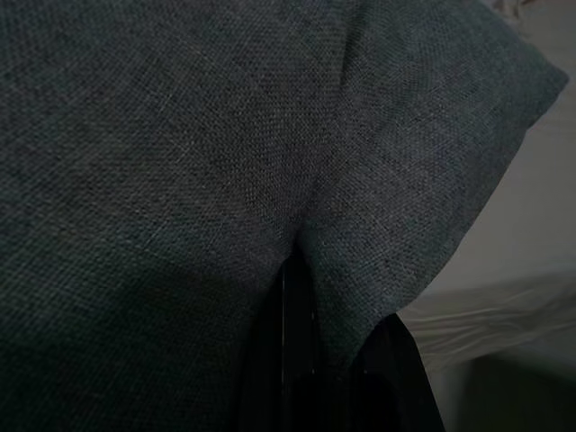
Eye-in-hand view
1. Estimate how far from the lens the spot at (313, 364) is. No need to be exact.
65 mm.
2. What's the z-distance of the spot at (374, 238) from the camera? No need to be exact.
75 mm.
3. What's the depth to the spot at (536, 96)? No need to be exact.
106 mm.
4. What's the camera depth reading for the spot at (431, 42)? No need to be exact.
98 mm.
